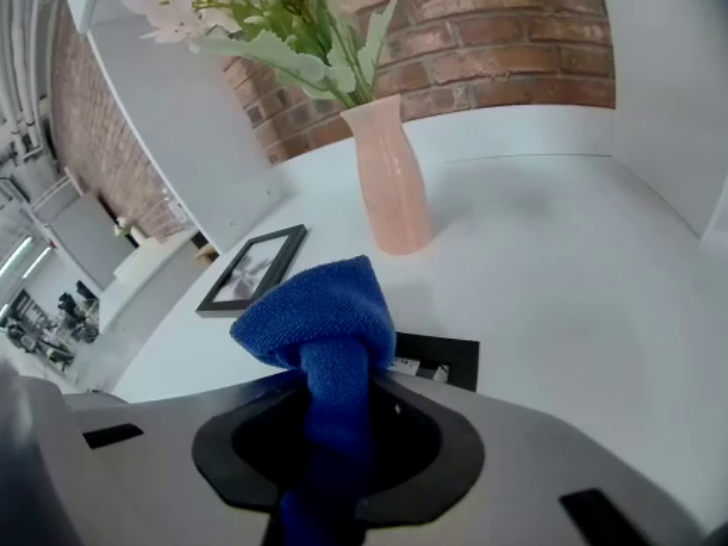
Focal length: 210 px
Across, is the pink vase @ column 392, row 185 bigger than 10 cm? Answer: No
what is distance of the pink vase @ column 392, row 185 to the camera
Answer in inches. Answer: 6.1 in.
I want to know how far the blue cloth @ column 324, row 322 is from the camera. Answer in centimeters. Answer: The camera is 8.9 cm from the blue cloth @ column 324, row 322.
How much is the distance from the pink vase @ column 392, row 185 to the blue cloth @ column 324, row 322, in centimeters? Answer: About 11.9 cm apart.
